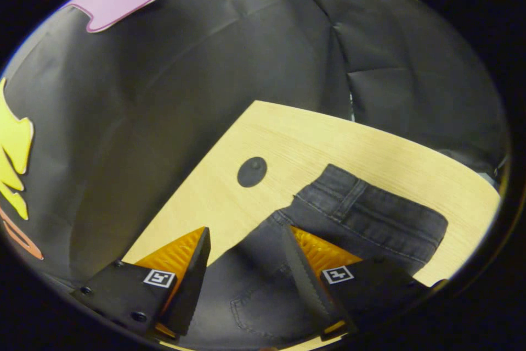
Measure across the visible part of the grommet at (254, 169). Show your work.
Physical size ≈ 5.5 cm
Edges: (239, 184), (264, 160)
Size in the image = √((264 − 239)² + (184 − 160)²) = 35 px
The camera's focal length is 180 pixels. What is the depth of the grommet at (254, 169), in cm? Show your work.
Depth = focal length × physical size ÷ size in the image = 180 × 5.5 ÷ 35 = 28.3 cm
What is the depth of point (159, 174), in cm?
35.4
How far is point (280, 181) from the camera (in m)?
0.224
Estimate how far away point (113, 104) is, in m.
0.235
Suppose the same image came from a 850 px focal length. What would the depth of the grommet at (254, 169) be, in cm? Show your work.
Depth = focal length × physical size ÷ size in the image = 850 × 5.5 ÷ 35 = 133.6 cm
